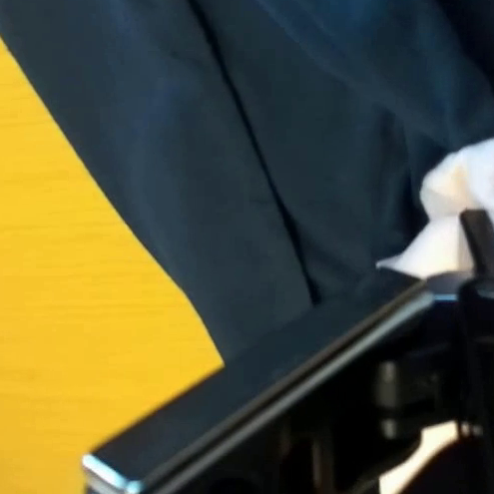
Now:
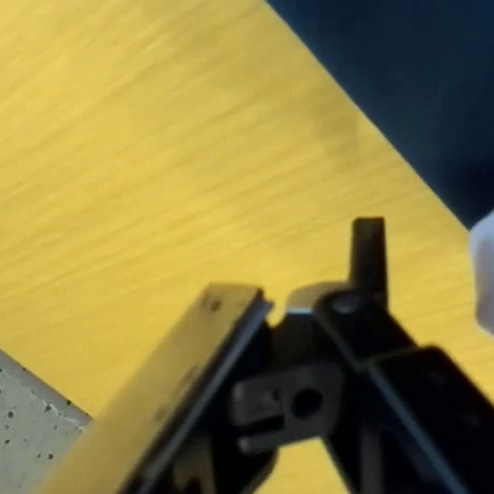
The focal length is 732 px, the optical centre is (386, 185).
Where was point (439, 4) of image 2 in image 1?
out of view
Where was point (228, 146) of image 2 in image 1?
out of view
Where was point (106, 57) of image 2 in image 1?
out of view
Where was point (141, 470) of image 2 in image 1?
on the gripper
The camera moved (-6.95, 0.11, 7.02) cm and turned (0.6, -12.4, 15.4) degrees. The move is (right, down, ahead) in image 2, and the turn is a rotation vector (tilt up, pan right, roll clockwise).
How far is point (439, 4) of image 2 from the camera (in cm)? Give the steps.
Same point in image 1: out of view, so can't triangulate
Depth ≈ 15.4 cm
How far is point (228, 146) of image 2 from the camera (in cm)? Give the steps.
Same point in image 1: out of view, so can't triangulate
Depth ≈ 20.6 cm
